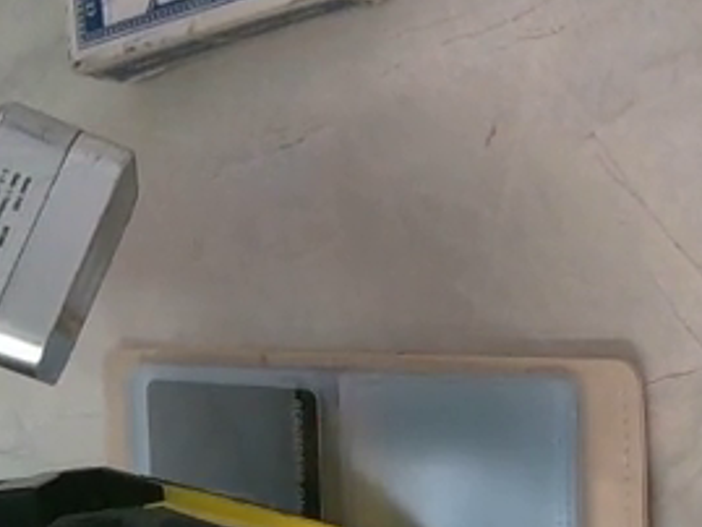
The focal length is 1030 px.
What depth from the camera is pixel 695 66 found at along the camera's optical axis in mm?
196

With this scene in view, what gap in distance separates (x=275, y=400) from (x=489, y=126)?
0.084 metres

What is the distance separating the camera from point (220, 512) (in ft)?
0.730

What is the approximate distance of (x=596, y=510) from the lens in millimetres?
211

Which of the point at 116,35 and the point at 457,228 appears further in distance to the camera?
the point at 116,35

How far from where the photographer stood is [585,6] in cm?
20.9

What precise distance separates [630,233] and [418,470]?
0.230 feet

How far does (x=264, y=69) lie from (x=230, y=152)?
2.4cm

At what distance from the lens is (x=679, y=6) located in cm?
19.7

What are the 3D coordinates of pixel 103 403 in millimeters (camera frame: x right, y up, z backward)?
(-70, -40, -305)

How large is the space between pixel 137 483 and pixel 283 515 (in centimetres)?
3.2

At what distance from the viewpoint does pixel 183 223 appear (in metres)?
0.282

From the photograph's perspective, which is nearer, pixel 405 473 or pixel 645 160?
pixel 645 160

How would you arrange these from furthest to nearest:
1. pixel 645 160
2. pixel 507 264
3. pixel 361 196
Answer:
pixel 361 196 → pixel 507 264 → pixel 645 160

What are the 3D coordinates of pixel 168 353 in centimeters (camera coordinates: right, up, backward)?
(-4.9, -2.5, -28.6)

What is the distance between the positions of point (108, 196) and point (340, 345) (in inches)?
3.64

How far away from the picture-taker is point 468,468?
0.718 feet

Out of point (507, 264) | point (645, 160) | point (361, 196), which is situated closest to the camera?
point (645, 160)

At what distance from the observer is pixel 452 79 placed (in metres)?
0.229

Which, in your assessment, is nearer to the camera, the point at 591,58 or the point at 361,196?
the point at 591,58

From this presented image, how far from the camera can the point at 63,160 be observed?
17.6 centimetres

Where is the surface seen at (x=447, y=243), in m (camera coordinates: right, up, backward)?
(0.022, 0.004, -0.233)

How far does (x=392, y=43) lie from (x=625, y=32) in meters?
0.057
